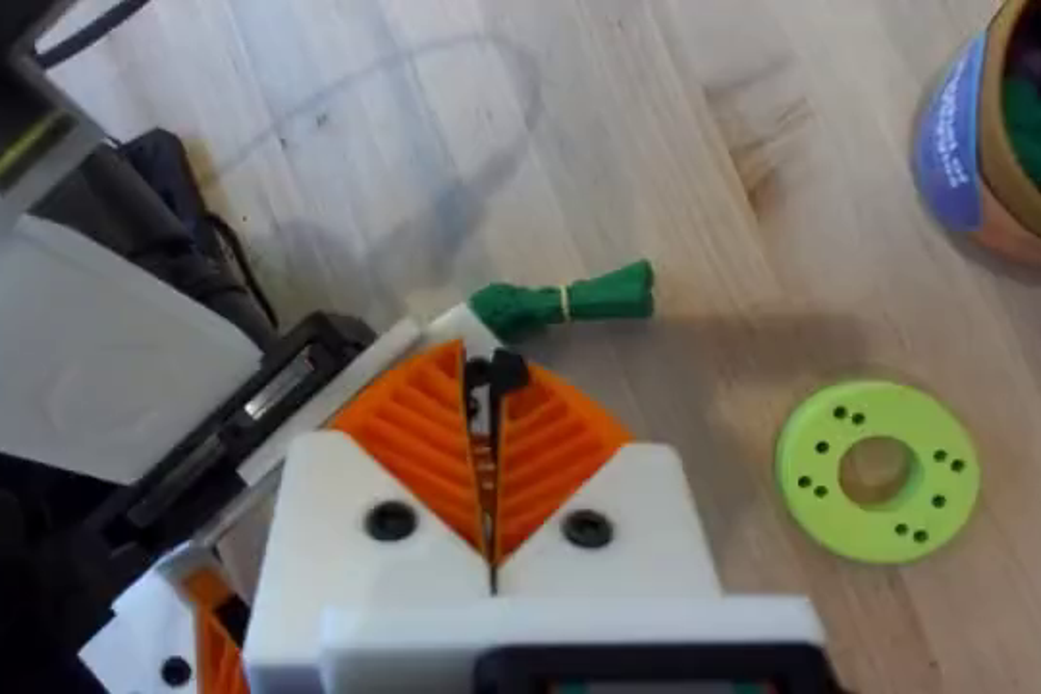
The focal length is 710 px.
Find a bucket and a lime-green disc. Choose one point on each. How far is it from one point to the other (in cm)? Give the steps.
Bucket: at (1005, 143), depth: about 25.4 cm
Lime-green disc: at (878, 469), depth: about 35.6 cm
Difference in the image plane: about 13.8 cm
Depth difference = 35.6 - 25.4 = 10.2 cm
Total distance = sqrt(difference in the image plane^2 + depth difference^2) = sqrt(13.8^2 + 10.2^2) = 17.2 cm
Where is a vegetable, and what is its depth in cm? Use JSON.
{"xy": [561, 299], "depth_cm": 36.1}
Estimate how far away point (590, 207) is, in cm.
38.2
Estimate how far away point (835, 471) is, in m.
0.34
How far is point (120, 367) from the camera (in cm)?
18.2
